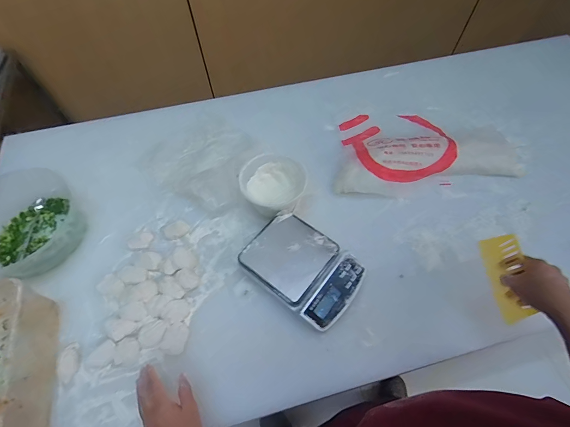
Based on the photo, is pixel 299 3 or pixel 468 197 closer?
pixel 468 197

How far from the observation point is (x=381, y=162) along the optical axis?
2.327 ft

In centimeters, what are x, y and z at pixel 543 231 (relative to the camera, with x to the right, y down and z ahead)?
(58.7, 4.1, 69.1)

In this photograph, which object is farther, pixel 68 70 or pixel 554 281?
pixel 68 70

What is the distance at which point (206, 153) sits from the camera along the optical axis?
30.57 inches

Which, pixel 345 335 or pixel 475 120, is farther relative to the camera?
pixel 475 120

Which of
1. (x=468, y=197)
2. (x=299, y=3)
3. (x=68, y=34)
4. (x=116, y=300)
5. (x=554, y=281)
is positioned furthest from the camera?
(x=68, y=34)

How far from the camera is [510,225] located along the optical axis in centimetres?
69.5

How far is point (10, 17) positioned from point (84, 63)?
23.5 centimetres

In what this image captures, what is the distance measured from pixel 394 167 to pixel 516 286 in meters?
0.333

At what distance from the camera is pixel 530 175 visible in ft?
2.412

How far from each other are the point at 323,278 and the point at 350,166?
0.278 meters

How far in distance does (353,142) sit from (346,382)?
553 mm

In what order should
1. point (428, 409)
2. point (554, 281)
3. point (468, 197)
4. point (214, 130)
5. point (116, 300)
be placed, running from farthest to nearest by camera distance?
point (214, 130)
point (468, 197)
point (116, 300)
point (554, 281)
point (428, 409)

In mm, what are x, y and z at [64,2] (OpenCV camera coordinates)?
(-767, -733, 1055)

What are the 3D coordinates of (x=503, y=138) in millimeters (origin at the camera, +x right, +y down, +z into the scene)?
(578, -199, 806)

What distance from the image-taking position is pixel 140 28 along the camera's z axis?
115.1 cm

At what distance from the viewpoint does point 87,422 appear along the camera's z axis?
1.628 ft

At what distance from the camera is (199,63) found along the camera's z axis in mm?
1262

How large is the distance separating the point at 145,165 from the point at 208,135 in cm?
18.0

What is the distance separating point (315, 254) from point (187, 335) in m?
0.279

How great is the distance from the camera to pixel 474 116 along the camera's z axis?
837 mm

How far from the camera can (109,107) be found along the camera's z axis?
138.5 centimetres
